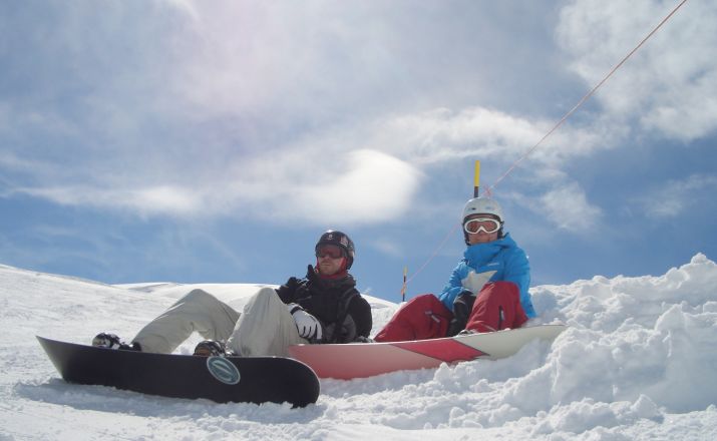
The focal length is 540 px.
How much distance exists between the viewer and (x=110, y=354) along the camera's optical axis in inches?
126

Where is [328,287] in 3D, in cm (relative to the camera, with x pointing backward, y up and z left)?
(-458, -57, 26)

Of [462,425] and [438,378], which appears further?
[438,378]

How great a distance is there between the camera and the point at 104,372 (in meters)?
3.21

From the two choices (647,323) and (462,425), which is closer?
(462,425)

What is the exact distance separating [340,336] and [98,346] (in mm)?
1819

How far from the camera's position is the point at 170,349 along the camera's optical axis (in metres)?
3.68

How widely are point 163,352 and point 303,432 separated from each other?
5.38 feet

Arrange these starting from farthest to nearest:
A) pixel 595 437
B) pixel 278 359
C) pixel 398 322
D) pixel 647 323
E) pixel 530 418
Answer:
pixel 398 322 > pixel 647 323 > pixel 278 359 > pixel 530 418 > pixel 595 437

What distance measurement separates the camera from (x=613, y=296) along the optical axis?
456 centimetres

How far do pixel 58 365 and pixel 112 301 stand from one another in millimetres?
8251

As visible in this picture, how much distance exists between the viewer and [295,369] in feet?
9.51

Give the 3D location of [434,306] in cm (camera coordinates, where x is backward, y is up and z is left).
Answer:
(-496, -79, -70)

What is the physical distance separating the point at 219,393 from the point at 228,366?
163mm

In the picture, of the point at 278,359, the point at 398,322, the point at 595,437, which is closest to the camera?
the point at 595,437

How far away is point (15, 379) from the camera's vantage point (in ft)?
10.4

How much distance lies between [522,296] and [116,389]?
3345 mm

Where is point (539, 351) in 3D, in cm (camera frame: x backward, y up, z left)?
(-336, -82, -113)

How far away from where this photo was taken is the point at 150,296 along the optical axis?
13453 millimetres

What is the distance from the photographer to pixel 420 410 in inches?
108

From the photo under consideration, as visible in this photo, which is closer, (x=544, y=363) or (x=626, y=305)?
(x=544, y=363)

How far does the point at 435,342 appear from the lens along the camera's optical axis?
3.71 m

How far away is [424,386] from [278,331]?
3.91ft
